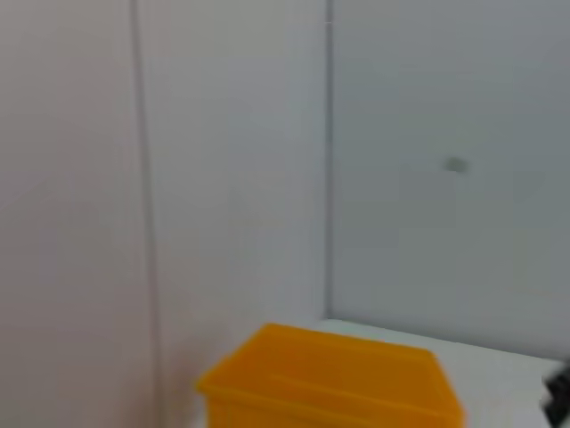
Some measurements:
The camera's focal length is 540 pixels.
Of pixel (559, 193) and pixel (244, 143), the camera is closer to pixel (244, 143).
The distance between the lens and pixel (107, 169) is 45.6 cm.
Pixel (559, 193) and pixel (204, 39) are 51.6 cm apart.
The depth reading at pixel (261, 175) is 64.1 cm.
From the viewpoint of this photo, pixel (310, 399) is 57.0 cm away.
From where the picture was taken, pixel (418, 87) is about 81.2 cm away.
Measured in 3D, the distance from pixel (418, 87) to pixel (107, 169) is 52.2 cm.
